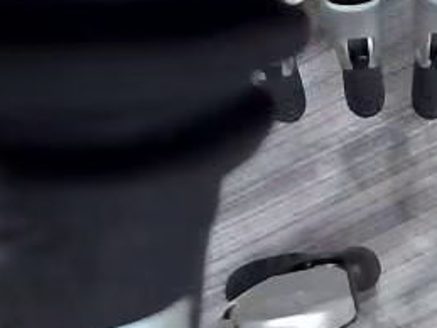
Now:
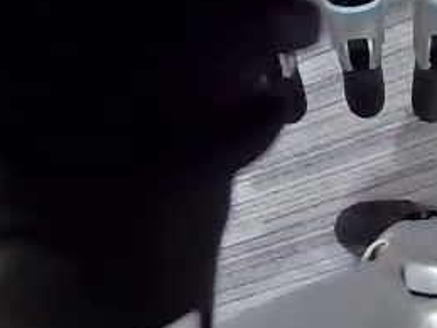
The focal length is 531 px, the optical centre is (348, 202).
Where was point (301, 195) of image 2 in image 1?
[226, 240]
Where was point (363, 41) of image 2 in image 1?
on the gripper
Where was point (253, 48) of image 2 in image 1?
on the gripper
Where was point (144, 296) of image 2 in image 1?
on the gripper
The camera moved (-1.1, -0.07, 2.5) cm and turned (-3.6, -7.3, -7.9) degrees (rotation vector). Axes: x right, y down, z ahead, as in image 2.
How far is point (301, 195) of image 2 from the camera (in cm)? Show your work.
Match in image 1: (226, 240)
Lens distortion: small
With the camera's turn undone = (226, 240) rotated by (3.6, 7.3, 7.9) degrees = (294, 194)
Parallax in x = 294 - 301 = -7 px, too small to triangulate
Depth ~ 63.9 cm
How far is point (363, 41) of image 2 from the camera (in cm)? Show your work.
Match in image 1: it moves with the camera, so can't triangulate
Depth ~ 18.8 cm
